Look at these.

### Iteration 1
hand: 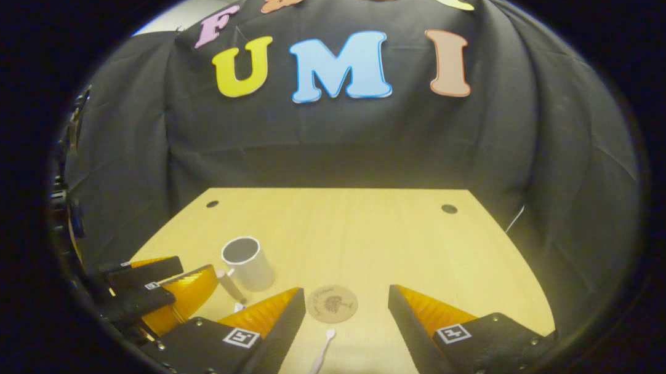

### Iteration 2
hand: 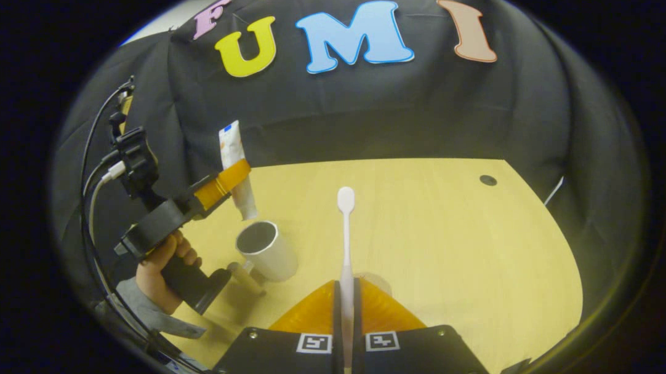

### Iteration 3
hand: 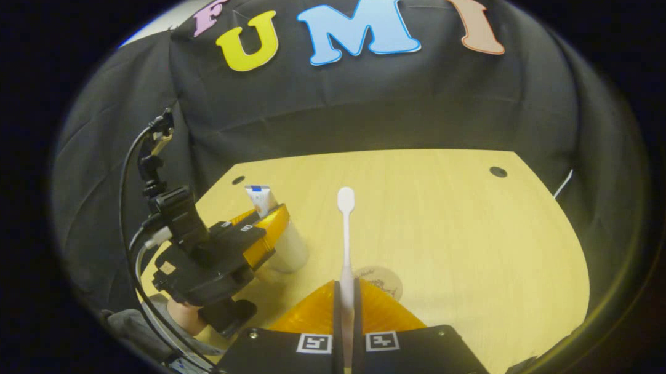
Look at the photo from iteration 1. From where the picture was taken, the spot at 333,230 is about 449 mm away.
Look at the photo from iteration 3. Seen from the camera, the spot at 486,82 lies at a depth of 368 mm.
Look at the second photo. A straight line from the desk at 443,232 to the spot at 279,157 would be 678 mm long.
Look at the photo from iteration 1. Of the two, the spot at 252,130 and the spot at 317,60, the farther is the spot at 252,130.
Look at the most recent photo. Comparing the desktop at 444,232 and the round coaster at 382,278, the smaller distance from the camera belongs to the round coaster.
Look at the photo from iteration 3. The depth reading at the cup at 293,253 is 260 mm.
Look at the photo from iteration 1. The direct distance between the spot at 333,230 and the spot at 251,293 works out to 246 mm.
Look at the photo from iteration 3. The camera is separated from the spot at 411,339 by 51 mm.
